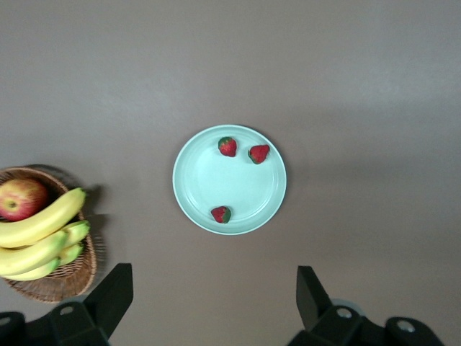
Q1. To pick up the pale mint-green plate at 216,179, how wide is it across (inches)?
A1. 7.9 inches.

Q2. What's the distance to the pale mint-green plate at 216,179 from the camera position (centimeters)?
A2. 51.0 centimeters.

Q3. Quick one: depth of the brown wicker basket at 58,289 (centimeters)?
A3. 56.1 centimeters.

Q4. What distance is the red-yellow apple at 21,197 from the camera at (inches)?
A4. 18.2 inches.

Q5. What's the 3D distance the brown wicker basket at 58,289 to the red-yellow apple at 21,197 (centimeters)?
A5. 21.7 centimeters.

